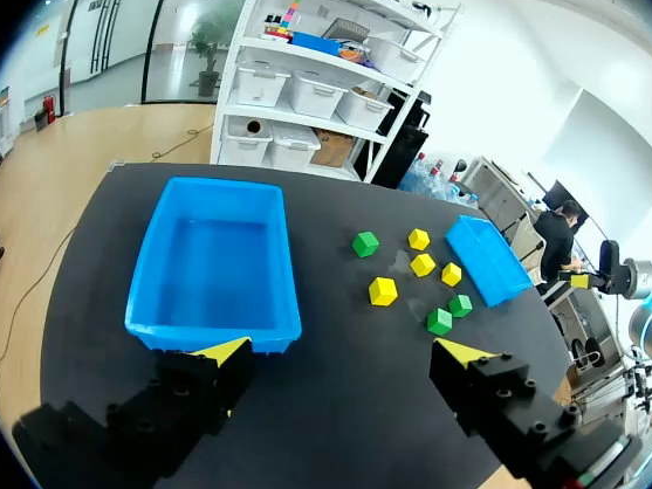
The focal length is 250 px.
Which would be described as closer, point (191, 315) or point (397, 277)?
point (191, 315)

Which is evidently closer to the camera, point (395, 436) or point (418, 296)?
point (395, 436)

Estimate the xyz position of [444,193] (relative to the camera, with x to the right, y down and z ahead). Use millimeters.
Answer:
(903, -399, 1715)

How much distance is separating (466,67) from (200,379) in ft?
8.536

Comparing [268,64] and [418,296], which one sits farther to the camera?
[268,64]

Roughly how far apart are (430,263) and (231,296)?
0.344 metres

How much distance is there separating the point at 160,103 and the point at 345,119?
2.424 meters

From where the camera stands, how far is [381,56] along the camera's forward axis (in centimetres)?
114.1

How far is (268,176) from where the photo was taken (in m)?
0.489

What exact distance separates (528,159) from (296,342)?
146.10 inches

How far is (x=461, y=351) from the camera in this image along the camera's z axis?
83 mm

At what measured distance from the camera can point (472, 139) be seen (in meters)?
2.093

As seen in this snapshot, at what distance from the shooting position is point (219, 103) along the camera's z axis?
1094 millimetres

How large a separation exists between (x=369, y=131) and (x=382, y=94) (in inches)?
19.73

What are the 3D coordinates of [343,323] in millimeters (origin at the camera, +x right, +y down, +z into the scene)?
(23, 106, 318)

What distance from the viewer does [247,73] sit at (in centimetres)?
104.2

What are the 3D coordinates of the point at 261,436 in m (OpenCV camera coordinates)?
(-0.069, 0.193, 0.187)

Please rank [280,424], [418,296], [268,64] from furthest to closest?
[268,64], [418,296], [280,424]

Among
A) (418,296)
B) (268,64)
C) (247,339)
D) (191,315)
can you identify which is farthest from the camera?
(268,64)

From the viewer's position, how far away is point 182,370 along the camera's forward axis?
0.209 feet

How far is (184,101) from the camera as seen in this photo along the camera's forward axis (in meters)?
2.225

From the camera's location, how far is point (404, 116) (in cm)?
142.5

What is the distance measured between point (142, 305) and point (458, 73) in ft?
8.350
